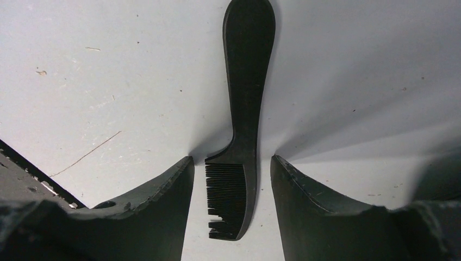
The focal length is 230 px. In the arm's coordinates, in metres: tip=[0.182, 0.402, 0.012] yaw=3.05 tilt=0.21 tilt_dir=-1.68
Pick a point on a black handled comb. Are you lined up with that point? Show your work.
Black handled comb: pixel (248, 30)
Where the gripper would land: (231, 158)
Error right in the image ≈ 0.008 m
Error up in the image ≈ 0.079 m
Image right, in the arm's axes = (cos(yaw), sin(yaw)) = (cos(3.05), sin(3.05)) = (-0.996, 0.091)
Image up, in the arm's axes = (-sin(yaw), cos(yaw)) = (-0.091, -0.996)
Move = error right * image right + error up * image up = 0.008 * (-0.996, 0.091) + 0.079 * (-0.091, -0.996) = (-0.015, -0.078) m
Target = tip + move = (0.182, 0.402) + (-0.015, -0.078) = (0.167, 0.324) m
Length of the move = sqrt((-0.015)^2 + (-0.078)^2) = 0.079 m
Lined up (within 0.02 m)? 0.079 >= 0.02, so no
